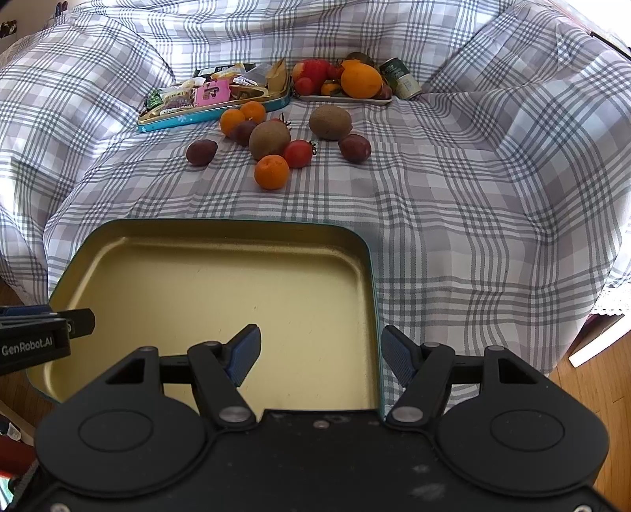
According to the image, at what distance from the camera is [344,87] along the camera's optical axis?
0.453 metres

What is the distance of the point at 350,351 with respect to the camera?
0.744ft

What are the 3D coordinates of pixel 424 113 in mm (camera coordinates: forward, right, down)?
(464, 184, -266)

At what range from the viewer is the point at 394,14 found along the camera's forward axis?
42.0cm

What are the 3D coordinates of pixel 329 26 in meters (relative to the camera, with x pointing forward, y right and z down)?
(0.479, 0.014, -0.496)

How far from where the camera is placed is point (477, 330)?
264mm

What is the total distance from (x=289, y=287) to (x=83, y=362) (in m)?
0.220

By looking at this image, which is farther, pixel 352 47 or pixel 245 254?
pixel 352 47

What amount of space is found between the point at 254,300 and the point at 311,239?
0.081m

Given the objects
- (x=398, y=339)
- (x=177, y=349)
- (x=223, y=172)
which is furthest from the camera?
(x=223, y=172)

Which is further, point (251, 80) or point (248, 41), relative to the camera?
point (248, 41)

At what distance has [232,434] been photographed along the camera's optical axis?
0.050 m

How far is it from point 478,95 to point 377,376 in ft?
1.346

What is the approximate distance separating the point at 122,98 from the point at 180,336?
1.780ft

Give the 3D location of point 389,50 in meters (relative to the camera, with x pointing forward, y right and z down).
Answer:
(0.498, 0.142, -0.446)

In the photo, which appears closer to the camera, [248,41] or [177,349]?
[177,349]

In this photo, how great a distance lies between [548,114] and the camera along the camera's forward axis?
0.234 m

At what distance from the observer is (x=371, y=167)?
349 millimetres

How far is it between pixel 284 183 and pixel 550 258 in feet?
1.063

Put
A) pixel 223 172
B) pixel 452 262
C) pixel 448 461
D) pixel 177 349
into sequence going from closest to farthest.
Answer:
pixel 448 461 < pixel 177 349 < pixel 452 262 < pixel 223 172

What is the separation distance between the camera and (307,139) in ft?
1.285

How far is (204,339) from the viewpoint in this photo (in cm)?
22.8

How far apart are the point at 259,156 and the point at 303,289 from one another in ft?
0.611
